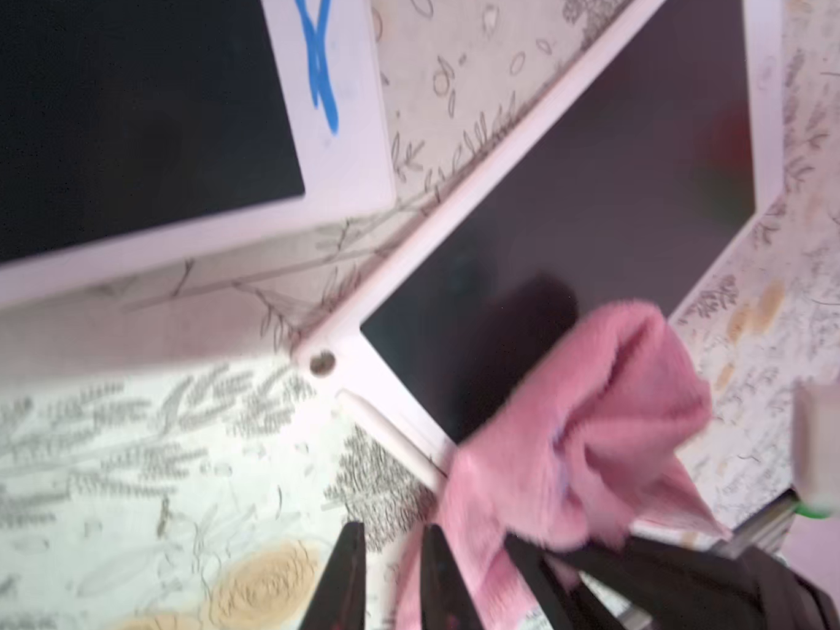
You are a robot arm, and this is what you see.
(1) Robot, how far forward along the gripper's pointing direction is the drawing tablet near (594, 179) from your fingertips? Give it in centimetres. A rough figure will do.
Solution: 11
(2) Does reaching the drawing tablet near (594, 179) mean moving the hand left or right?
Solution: right
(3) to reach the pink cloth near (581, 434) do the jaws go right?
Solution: yes
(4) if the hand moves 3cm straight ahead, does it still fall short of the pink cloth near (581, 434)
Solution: yes
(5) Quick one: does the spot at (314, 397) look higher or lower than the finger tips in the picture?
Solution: higher
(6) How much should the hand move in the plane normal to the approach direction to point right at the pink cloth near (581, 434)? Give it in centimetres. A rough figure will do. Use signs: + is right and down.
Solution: 7, 3
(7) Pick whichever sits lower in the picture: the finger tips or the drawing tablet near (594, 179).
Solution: the finger tips
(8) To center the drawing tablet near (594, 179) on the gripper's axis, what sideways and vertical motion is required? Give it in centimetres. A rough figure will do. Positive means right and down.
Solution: 8, -5
